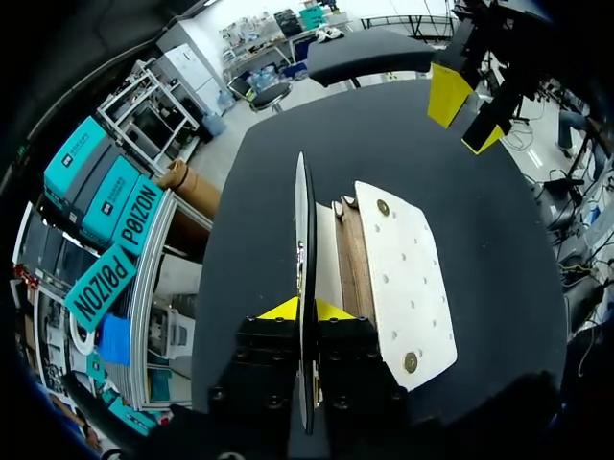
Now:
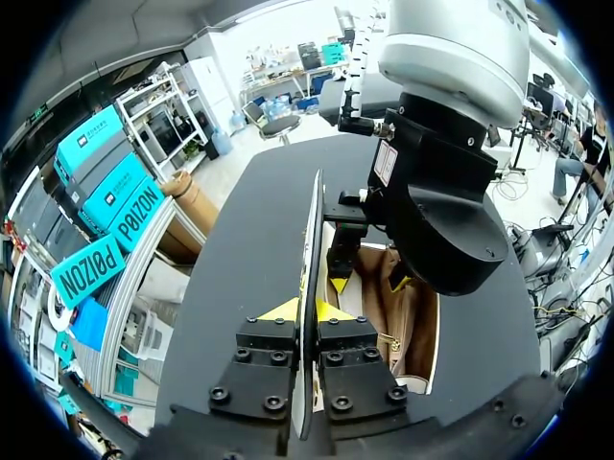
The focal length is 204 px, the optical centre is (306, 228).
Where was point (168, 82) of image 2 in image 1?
[147, 78]
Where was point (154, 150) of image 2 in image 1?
[146, 147]
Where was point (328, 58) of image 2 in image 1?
[309, 23]
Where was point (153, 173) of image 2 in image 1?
[150, 170]
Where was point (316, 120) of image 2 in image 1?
[306, 84]
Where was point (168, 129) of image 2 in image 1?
[156, 123]
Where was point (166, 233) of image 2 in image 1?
[172, 226]
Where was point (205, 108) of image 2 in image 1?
[190, 94]
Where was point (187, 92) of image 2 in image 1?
[168, 83]
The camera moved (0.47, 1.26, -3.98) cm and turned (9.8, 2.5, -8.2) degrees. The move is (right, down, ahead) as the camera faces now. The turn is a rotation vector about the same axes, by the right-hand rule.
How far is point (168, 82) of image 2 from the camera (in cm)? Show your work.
In image 1: (147, 78)
Lens distortion: too large to triangulate
Estimated depth ≈ 236.1 cm
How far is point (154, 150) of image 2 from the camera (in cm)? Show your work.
In image 1: (146, 147)
Lens distortion: too large to triangulate
Estimated depth ≈ 218.2 cm
